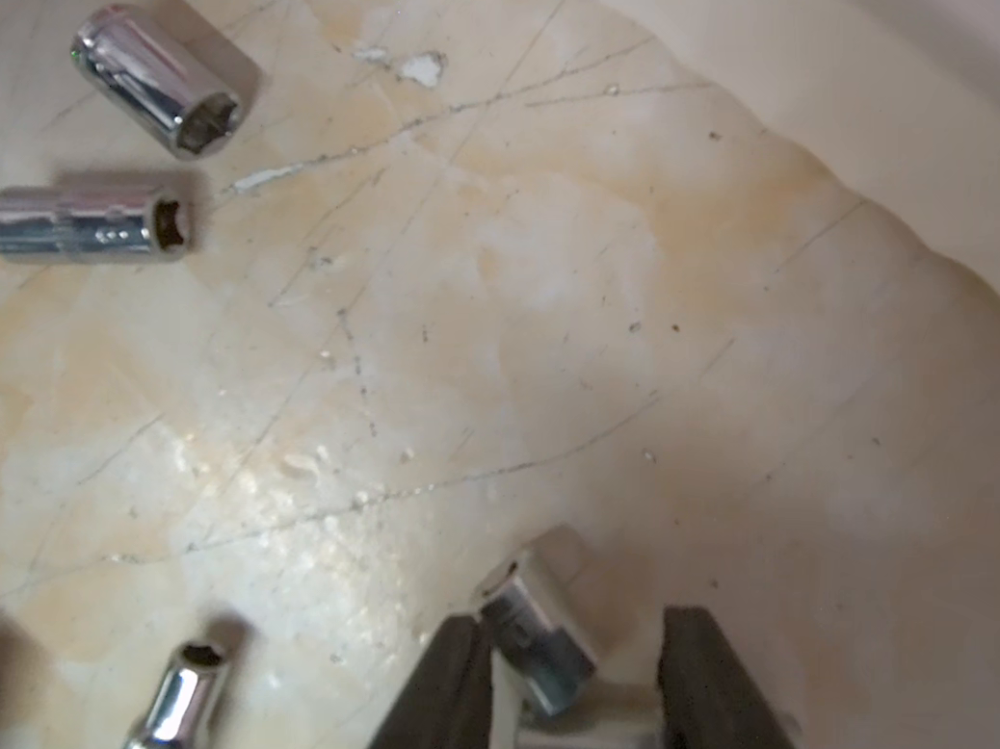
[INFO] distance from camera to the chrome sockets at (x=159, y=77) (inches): 4.0
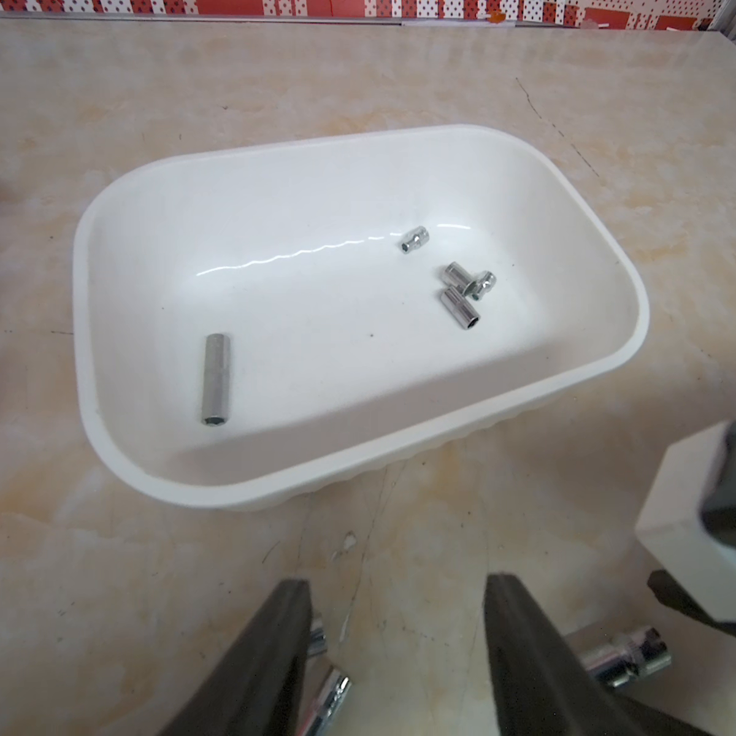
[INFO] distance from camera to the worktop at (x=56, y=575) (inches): 6.7
